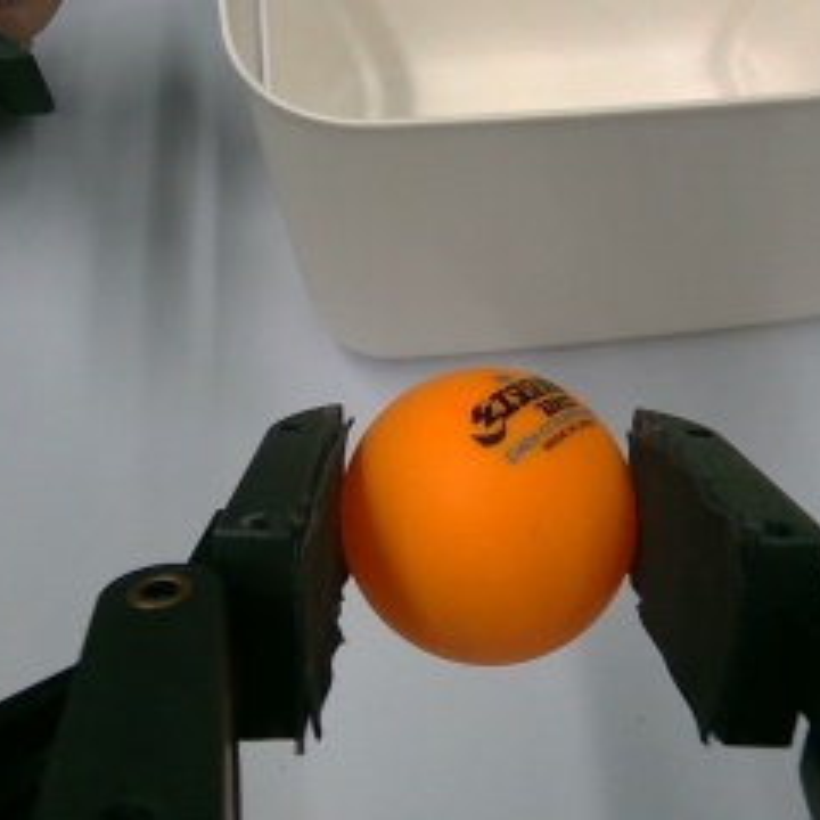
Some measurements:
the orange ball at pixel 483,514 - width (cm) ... 3
